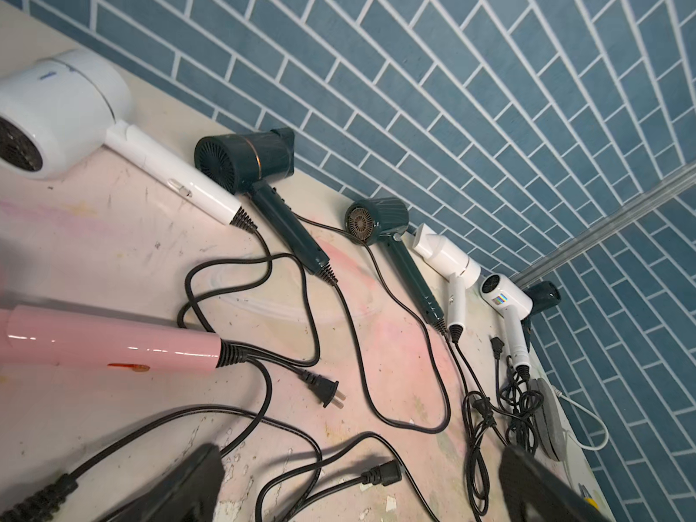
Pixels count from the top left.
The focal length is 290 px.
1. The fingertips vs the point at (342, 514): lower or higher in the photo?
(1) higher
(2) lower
(1) higher
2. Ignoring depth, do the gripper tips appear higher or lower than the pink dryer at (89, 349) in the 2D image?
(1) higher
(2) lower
(2) lower
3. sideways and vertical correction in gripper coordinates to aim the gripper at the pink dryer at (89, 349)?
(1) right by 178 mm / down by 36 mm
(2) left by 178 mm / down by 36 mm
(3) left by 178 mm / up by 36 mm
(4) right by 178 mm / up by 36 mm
(2) left by 178 mm / down by 36 mm
